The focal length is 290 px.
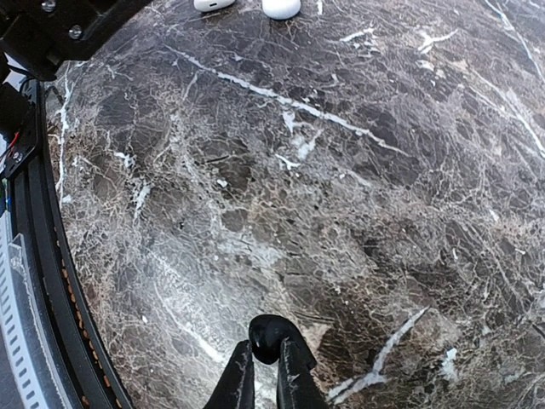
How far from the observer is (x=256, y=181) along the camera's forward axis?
0.624 ft

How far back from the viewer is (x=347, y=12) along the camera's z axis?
248mm

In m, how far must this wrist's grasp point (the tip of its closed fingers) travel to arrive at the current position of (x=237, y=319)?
0.067

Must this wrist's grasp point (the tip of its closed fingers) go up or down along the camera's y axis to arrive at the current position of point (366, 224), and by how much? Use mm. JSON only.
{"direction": "up", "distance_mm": 41}

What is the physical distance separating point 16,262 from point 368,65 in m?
0.369

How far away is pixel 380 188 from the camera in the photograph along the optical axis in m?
0.170

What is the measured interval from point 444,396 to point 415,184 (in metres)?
0.127

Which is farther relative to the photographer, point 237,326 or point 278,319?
point 237,326

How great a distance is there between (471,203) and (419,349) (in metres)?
0.094

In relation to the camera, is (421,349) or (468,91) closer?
(421,349)

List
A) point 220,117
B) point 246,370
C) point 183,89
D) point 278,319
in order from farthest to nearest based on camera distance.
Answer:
point 183,89, point 220,117, point 278,319, point 246,370

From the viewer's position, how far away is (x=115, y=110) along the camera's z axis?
0.260 m

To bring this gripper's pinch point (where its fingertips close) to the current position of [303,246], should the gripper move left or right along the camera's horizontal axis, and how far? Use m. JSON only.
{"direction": "right", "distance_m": 0.022}

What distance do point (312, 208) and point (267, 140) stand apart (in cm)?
6.1

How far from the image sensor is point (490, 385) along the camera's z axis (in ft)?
0.353

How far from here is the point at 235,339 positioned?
15.3 centimetres

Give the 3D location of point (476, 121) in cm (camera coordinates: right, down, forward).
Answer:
(15.7, -6.2, 17.1)

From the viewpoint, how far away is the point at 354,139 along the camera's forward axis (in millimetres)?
187

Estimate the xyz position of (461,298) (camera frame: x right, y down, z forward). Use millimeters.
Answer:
(110, 52, 133)

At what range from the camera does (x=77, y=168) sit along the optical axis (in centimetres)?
24.0

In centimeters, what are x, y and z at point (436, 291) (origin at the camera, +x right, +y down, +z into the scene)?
(9.6, 4.8, 13.8)

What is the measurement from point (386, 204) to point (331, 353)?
91 mm

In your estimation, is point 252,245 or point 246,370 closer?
point 246,370

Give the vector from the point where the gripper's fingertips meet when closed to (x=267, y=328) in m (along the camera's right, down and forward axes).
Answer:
(0.001, -0.009, 0.002)

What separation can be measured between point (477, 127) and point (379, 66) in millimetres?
92

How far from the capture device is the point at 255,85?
8.91 inches

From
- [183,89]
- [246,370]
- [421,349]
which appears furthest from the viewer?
[183,89]
